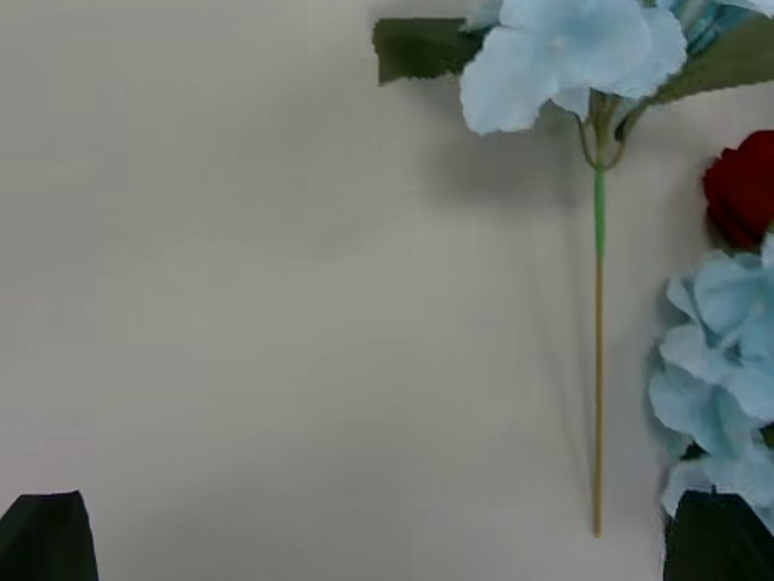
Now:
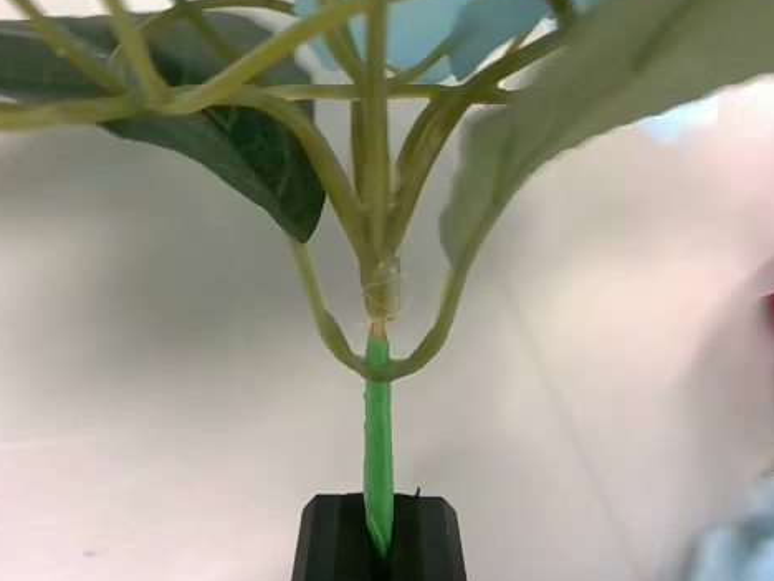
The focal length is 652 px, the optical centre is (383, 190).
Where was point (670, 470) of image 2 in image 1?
[659, 241]
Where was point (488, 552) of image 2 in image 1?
[584, 250]
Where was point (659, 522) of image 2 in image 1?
[653, 264]
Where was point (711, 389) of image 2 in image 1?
[680, 208]
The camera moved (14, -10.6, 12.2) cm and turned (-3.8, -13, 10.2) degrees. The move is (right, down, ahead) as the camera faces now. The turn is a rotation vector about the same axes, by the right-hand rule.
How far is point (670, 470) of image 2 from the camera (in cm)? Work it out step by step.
In image 1: (659, 241)
Lens distortion: small
With the camera's turn undone = (659, 241) rotated by (3.8, 13, -10.2) degrees = (856, 131)
Shift in y = 131 - 470 = -339 px
Pixels from centre = 131 - 190 = -59 px
Depth = (focal length * move down - pixels from centre * move ahead) / shift = (652 * (-10.6) - (-59) * 12.2) / (-339) = (-6911.2 - (-719.8)) / (-339) = -6191.4 / (-339) = 18.3 cm
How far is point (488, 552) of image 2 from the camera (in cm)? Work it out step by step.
In image 1: (584, 250)
Lens distortion: small
With the camera's turn undone = (584, 250) rotated by (3.8, 13, -10.2) degrees = (765, 156)
Shift in y = 156 - 552 = -396 px
Pixels from centre = 156 - 190 = -34 px
Depth = (focal length * move down - pixels from centre * move ahead) / shift = (652 * (-10.6) - (-34) * 12.2) / (-396) = (-6911.2 - (-414.8)) / (-396) = -6496.4 / (-396) = 16.4 cm
